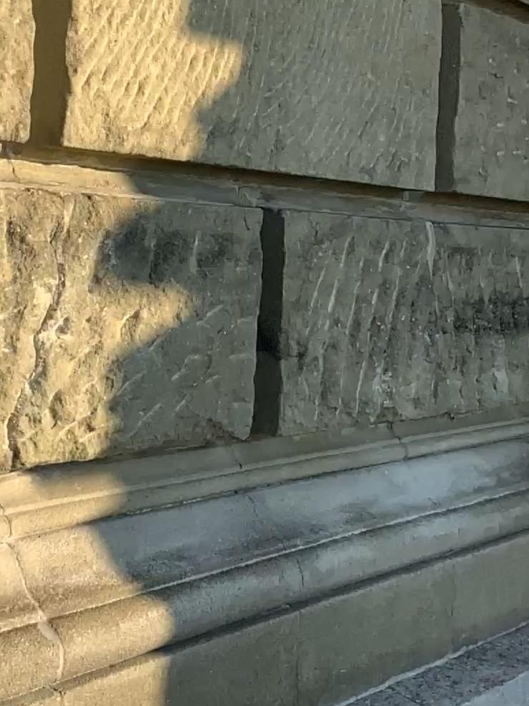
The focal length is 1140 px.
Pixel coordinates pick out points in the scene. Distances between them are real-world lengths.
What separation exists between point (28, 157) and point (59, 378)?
0.35 metres

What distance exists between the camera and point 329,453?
2.47 metres

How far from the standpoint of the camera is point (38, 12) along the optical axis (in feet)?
5.75

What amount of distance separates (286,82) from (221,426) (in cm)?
66

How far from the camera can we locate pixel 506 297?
289 centimetres

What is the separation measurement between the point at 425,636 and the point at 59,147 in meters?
1.40

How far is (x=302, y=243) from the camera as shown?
2.26m

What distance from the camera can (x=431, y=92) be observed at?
2.56m

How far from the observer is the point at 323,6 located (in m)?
2.22

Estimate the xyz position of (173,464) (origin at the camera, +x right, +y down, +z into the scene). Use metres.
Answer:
(-0.17, 0.20, 2.13)

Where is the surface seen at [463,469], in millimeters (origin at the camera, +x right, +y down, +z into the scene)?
(473, 274, 2811)

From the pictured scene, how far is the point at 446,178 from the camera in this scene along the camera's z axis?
8.79 feet

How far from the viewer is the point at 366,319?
2436 mm

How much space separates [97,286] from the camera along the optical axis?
6.01 ft

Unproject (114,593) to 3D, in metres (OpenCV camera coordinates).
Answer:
(-0.24, 0.38, 1.87)
